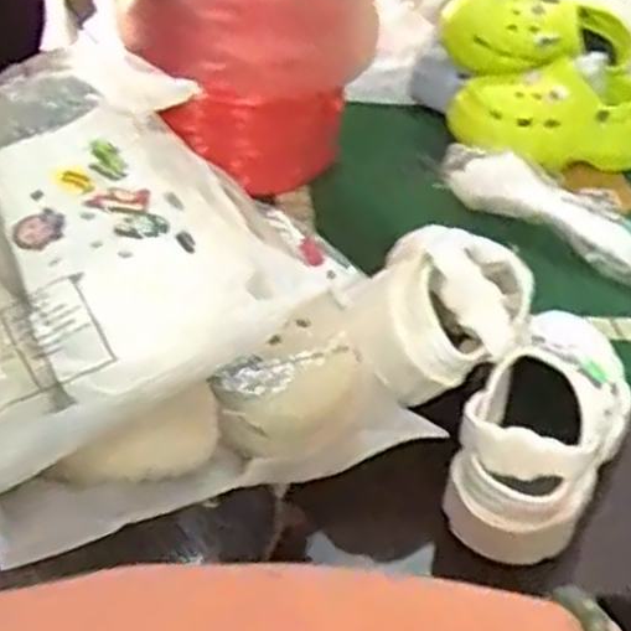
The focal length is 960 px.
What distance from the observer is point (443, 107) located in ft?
4.180

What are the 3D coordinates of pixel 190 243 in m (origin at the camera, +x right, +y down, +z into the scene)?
(-0.068, -0.039, 0.522)

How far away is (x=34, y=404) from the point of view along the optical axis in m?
0.485

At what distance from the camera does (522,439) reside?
2.204 ft

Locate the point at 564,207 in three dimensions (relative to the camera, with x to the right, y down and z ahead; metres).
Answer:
(0.269, -0.116, 1.039)

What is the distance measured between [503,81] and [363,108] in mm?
181

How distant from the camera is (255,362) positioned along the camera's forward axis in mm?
589

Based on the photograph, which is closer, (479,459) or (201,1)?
(479,459)

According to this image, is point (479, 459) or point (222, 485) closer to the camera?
point (222, 485)

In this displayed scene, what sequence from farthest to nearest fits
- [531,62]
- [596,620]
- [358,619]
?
[531,62] > [596,620] > [358,619]

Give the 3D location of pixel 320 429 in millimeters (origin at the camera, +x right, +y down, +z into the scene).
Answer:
(3, 71, 594)

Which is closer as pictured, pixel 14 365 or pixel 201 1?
pixel 14 365

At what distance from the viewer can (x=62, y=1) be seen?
6.943ft

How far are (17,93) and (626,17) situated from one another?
0.982 meters

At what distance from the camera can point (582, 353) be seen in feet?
2.655

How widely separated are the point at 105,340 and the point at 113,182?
0.105m

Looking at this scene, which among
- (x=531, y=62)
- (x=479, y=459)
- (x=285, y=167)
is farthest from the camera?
(x=531, y=62)

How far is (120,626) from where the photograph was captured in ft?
1.035

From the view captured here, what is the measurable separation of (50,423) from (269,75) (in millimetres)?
645

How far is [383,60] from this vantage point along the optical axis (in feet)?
4.129

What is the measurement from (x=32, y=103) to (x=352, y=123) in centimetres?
68.6

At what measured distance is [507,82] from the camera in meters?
1.229

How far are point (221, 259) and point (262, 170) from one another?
22.46 inches
